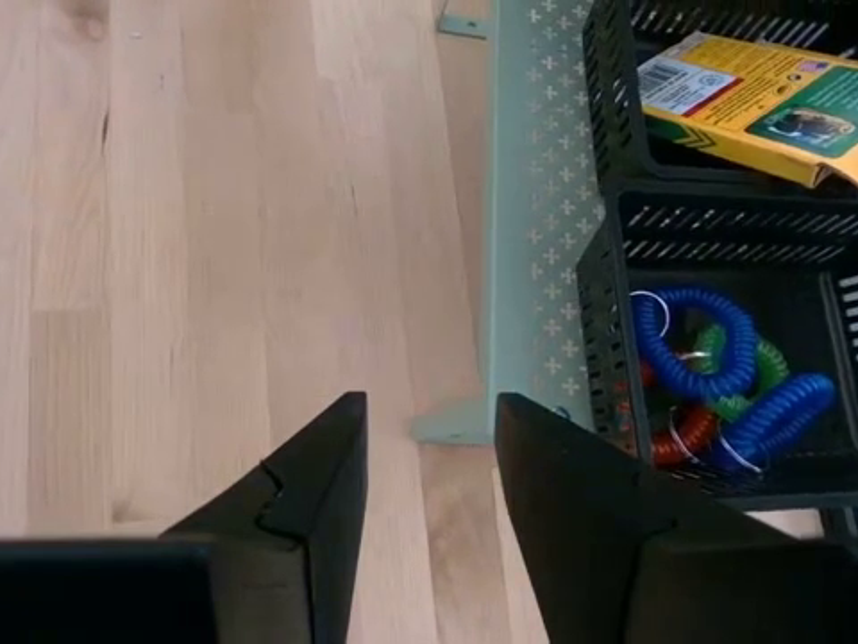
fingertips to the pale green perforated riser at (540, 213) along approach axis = 0.159 metres
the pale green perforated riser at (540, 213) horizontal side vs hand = right
